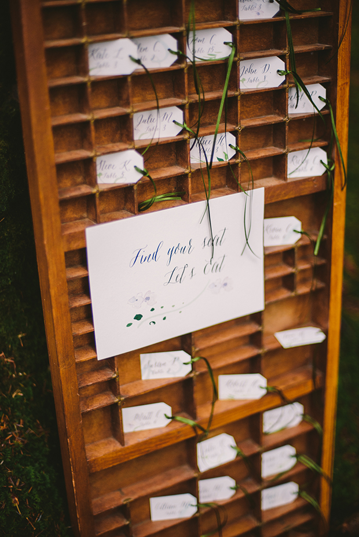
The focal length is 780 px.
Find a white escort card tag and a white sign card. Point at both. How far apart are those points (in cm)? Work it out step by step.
White escort card tag: at (164, 365), depth ≈ 99.7 cm
White sign card: at (173, 271), depth ≈ 94.9 cm
Gap in the image plane ≈ 12.0 cm
Depth gap = 99.7 - 94.9 = 4.8 cm
Distance = √(gap in the image plane² + depth gap²) = √(12.0² + 4.8²) = 12.9 cm
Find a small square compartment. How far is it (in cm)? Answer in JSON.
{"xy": [263, 37], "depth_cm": 94.6}
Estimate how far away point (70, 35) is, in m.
0.839
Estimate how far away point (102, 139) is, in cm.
88.7
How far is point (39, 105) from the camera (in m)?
0.824
